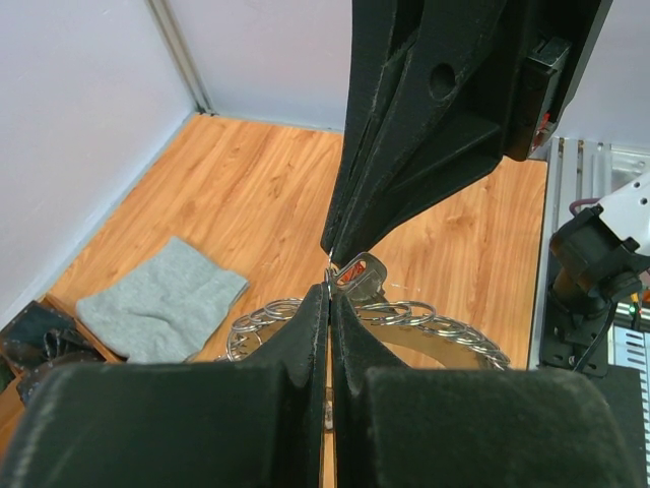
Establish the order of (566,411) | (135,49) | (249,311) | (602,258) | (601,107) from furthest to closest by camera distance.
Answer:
(135,49) > (601,107) > (249,311) > (602,258) > (566,411)

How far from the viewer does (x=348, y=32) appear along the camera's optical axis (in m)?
0.66

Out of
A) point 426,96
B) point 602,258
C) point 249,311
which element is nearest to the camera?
point 426,96

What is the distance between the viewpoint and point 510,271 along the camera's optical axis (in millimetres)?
544

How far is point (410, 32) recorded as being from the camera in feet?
0.38

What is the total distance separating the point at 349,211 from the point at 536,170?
0.61m

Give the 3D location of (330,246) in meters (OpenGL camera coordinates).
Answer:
(0.000, 0.000, -0.154)

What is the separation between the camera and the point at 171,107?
0.83 meters

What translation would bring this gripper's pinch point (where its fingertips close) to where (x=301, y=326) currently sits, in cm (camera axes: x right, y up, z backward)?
(-0.7, -0.2, 4.7)

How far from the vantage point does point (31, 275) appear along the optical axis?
0.63 m

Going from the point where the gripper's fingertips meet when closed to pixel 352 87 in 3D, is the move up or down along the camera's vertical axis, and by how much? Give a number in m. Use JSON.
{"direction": "up", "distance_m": 0.071}

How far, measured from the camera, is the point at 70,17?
602mm

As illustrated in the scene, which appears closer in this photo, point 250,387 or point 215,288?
point 250,387

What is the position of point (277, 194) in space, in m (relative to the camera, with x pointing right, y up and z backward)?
(-0.093, 0.091, -0.688)

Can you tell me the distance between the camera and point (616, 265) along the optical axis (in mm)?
380

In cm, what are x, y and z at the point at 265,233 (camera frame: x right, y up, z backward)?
(-10.6, 2.3, -64.0)

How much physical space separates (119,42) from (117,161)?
20.6 cm

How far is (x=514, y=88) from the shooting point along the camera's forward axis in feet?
0.41

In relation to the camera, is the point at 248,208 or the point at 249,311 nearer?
the point at 249,311

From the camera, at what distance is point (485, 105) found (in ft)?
0.44

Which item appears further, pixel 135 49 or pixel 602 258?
pixel 135 49

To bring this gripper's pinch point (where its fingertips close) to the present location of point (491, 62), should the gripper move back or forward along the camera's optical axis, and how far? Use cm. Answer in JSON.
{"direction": "back", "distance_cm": 3.0}

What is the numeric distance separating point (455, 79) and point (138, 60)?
79.8 cm

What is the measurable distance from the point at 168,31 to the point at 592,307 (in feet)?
2.78

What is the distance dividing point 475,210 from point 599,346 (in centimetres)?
24.7

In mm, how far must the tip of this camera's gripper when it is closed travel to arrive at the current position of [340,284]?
8

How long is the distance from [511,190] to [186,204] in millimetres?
548
